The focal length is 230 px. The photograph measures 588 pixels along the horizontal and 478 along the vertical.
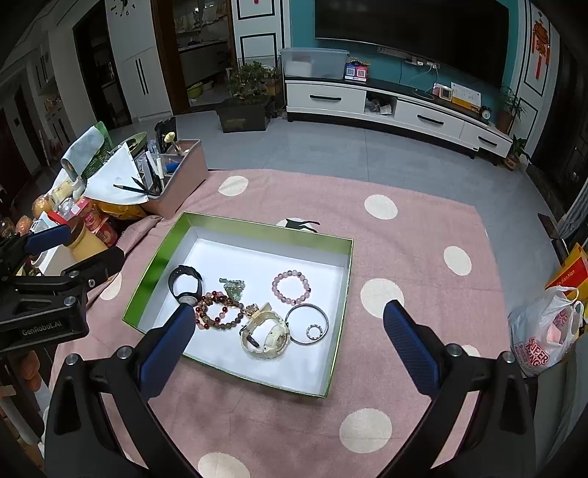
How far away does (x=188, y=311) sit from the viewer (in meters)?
0.10

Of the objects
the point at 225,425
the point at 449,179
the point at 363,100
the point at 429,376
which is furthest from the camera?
the point at 363,100

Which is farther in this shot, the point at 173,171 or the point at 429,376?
the point at 173,171

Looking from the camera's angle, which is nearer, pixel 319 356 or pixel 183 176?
pixel 319 356

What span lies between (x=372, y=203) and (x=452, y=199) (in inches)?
42.36

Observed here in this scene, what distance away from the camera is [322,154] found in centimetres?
137.0

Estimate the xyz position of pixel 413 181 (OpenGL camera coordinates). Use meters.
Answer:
(0.748, 0.354, -1.207)

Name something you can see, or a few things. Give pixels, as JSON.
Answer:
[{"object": "white printed plastic bag", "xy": [544, 338]}]

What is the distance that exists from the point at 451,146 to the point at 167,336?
6.905ft

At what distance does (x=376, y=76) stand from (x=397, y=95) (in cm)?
35.1

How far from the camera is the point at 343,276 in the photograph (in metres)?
0.34

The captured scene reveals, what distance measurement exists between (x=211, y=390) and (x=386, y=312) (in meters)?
0.27

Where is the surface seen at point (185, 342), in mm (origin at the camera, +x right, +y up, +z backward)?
(-52, -51, -96)

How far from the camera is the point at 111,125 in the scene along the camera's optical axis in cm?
232.7

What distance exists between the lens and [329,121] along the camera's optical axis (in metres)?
1.62

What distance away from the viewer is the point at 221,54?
254.3 centimetres

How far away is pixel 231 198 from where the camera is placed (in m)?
0.47

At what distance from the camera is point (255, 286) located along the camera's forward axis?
13.38 inches
